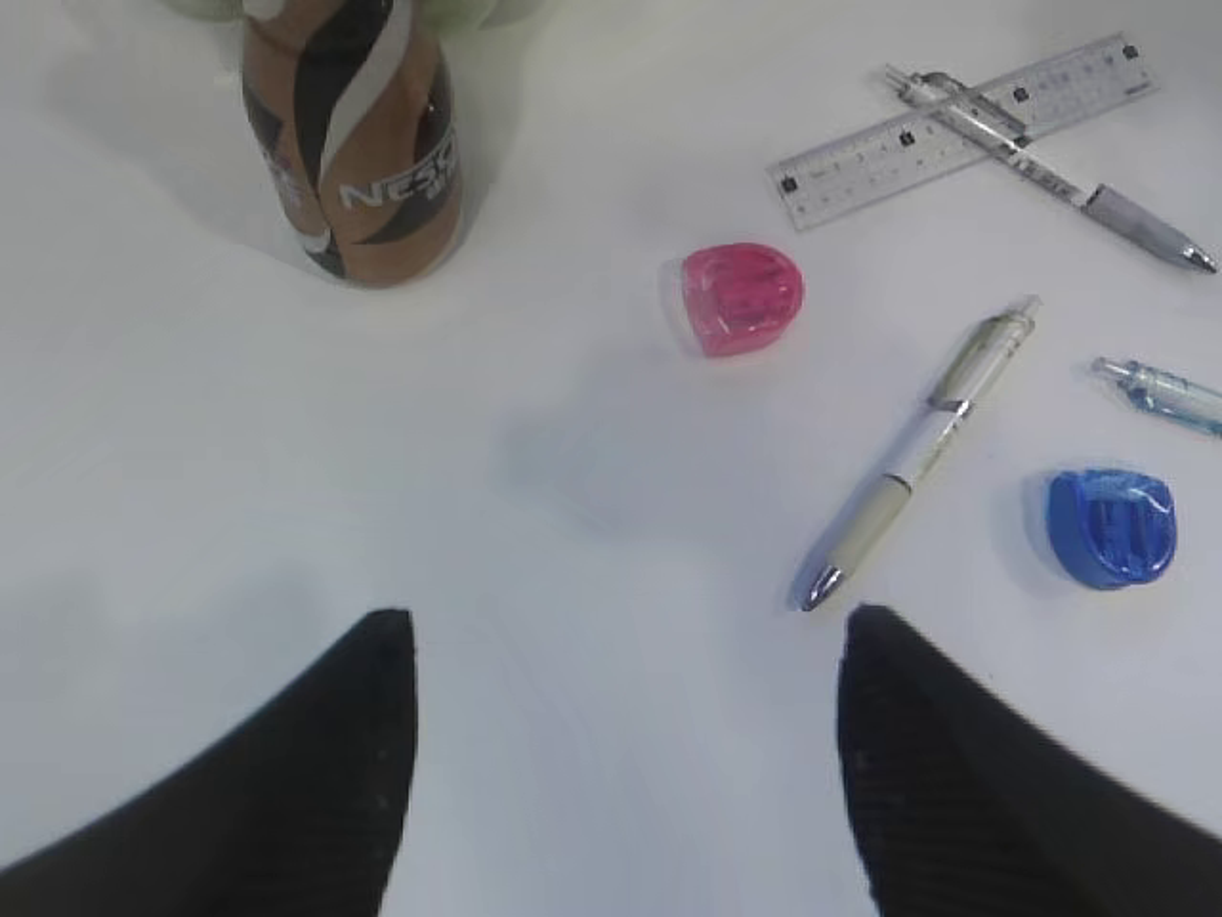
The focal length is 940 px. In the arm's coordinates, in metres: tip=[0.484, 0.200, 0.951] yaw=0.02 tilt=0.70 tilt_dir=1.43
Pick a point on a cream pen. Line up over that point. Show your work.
Cream pen: pixel (917, 455)
Where the gripper would land: (544, 711)
Offset right in the image ≈ 0.124 m
Offset up in the image ≈ 0.085 m
Image right, in the arm's axes = (cos(yaw), sin(yaw)) = (cos(0.02), sin(0.02)) = (1.000, 0.020)
Image up, in the arm's axes = (-sin(yaw), cos(yaw)) = (-0.020, 1.000)
Move = offset right * image right + offset up * image up = 0.124 * (1.000, 0.020) + 0.085 * (-0.020, 1.000) = (0.122, 0.087) m
Goal = tip + move = (0.484, 0.200) + (0.122, 0.087) = (0.606, 0.287) m
Length of the move = sqrt(0.122^2 + 0.087^2) = 0.150 m
Already lined up (within 0.02 m)? 0.150 >= 0.02, so no
